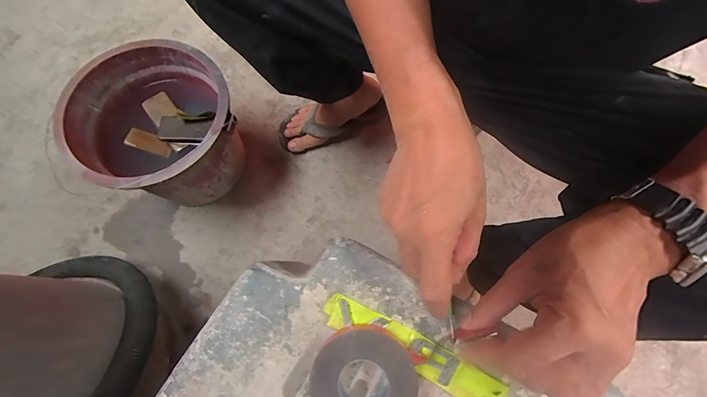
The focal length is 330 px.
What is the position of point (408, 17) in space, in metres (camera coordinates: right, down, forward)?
(0.042, -0.140, 0.253)

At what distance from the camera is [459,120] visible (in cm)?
23.2

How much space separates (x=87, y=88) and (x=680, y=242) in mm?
780

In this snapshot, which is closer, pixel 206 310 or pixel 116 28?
pixel 206 310

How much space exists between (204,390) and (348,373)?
11.3 cm

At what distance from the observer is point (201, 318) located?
2.015ft

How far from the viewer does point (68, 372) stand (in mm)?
389

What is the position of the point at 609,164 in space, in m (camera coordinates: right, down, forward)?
(0.251, -0.033, 0.320)

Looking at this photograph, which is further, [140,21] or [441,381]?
[140,21]

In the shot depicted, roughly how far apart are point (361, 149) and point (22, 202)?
71.7 centimetres

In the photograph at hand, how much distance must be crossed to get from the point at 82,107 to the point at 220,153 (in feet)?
0.764

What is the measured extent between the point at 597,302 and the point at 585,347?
0.027 meters

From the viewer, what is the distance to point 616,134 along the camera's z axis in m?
0.307

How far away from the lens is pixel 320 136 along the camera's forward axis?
70.8 cm

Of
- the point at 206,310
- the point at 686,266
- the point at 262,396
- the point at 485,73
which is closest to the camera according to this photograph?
the point at 686,266

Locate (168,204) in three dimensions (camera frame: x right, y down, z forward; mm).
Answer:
(-395, 14, 697)

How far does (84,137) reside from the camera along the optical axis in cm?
54.6

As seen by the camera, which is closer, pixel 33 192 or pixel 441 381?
pixel 441 381

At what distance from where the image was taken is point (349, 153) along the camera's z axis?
2.459 ft

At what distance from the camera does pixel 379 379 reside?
271 mm

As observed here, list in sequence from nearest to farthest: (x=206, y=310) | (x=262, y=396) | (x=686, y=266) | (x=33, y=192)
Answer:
(x=686, y=266)
(x=262, y=396)
(x=206, y=310)
(x=33, y=192)

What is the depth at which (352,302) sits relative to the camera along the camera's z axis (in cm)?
27.5

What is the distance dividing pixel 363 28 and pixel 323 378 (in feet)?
0.942
